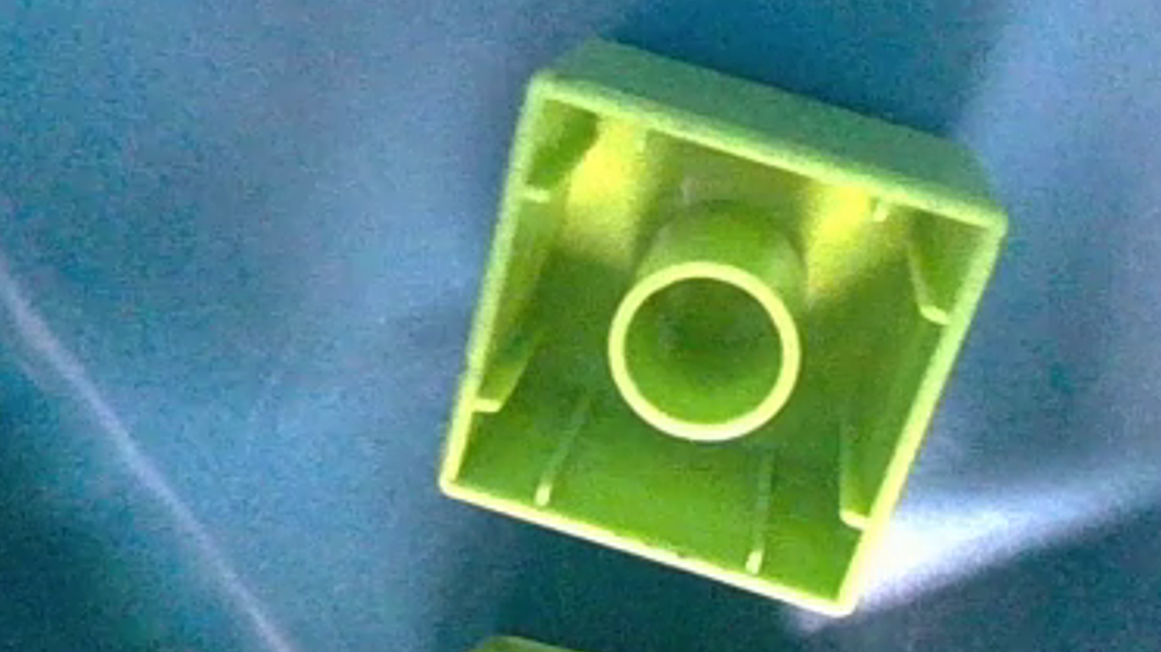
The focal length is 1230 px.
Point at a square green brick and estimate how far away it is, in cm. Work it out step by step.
Position in the image: (738, 279)
Endpoints: (490, 252), (937, 393)
Apparent size = √((937 - 490)² + (393 - 252)²) = 469 px
Real size ≈ 3.1 cm
Depth = focal length × real size / apparent size = 1230 × 3.1 / 469 = 8.1 cm
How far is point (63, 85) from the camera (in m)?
0.108
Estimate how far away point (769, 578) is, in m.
0.089
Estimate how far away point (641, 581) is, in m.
0.117
